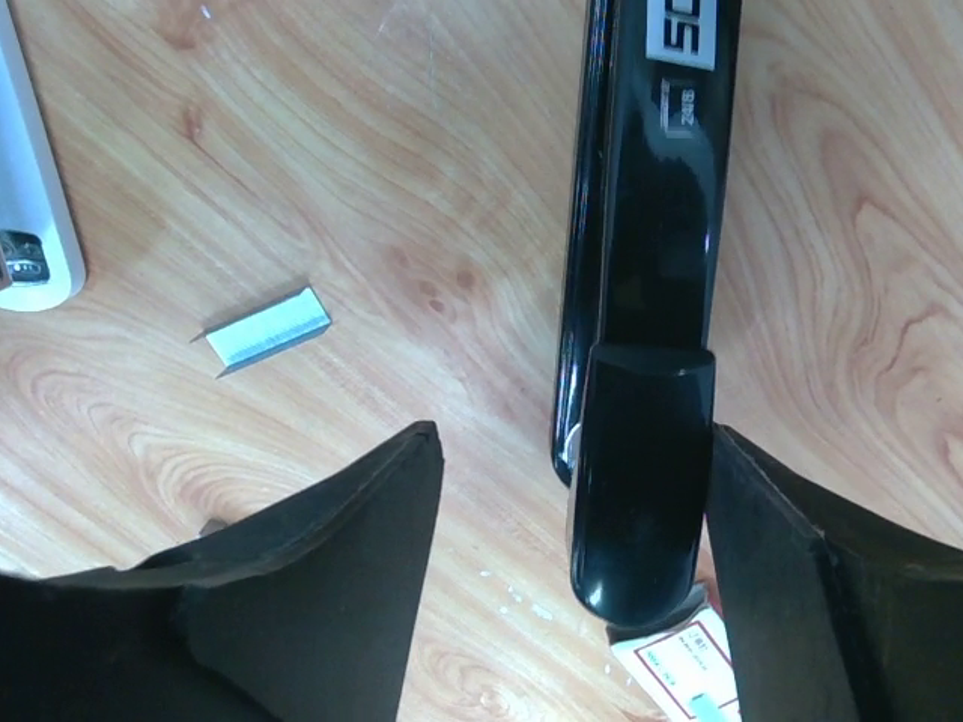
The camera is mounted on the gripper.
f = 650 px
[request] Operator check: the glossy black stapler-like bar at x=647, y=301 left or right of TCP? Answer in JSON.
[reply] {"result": "right"}
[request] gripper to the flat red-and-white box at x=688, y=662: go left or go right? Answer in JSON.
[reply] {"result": "right"}
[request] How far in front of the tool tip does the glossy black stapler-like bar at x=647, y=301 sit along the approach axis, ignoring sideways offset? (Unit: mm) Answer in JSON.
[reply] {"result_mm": 11}
